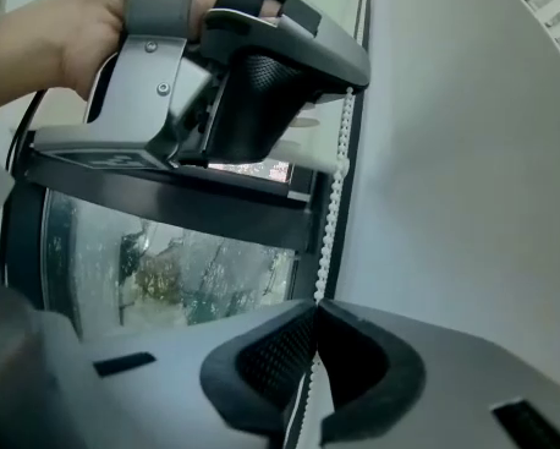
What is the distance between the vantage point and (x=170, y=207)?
271 millimetres

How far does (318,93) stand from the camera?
10.7 cm

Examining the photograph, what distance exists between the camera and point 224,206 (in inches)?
10.66

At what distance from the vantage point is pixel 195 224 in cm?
27.2

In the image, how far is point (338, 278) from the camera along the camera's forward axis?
0.225m

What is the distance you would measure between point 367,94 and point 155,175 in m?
0.339

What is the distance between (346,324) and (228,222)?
0.748 ft

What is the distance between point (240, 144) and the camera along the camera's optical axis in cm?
10.8

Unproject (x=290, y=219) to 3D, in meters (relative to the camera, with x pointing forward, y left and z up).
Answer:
(0.272, -0.015, 0.007)

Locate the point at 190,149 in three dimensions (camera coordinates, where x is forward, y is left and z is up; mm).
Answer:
(101, 54, 42)

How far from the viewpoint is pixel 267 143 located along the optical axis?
0.375 feet

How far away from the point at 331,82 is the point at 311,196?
173mm

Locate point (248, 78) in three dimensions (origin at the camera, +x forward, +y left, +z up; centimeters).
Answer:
(9.2, 2.2, 8.4)

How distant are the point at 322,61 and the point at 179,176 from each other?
0.252 metres

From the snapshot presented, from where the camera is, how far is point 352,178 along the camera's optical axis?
22.1 centimetres

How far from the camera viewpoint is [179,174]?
256 mm
